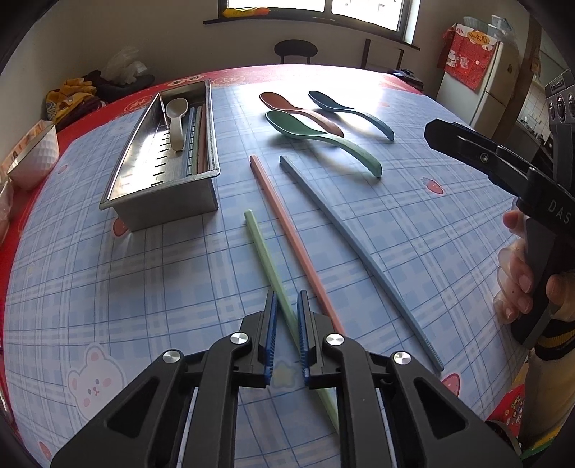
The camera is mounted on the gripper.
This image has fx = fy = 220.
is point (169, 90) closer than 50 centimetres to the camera yes
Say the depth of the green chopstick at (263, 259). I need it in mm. Its depth is about 145 millimetres.
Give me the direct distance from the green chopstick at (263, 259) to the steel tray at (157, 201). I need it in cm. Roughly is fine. Around 9 centimetres.
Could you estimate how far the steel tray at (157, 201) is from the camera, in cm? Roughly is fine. Its depth is about 14 centimetres.
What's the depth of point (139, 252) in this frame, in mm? Depth: 145 millimetres.
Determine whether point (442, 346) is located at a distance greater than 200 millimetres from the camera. no
